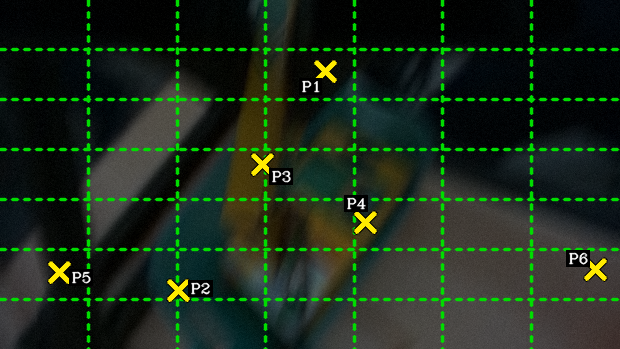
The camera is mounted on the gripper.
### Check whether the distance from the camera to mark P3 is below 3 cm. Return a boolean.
false

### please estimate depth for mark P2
roughly 17.2 cm

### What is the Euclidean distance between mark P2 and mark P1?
roughly 15.5 cm

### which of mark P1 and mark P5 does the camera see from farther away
mark P5

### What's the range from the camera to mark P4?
roughly 18.3 cm

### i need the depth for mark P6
roughly 15.5 cm

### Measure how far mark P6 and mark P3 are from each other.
roughly 18.3 cm

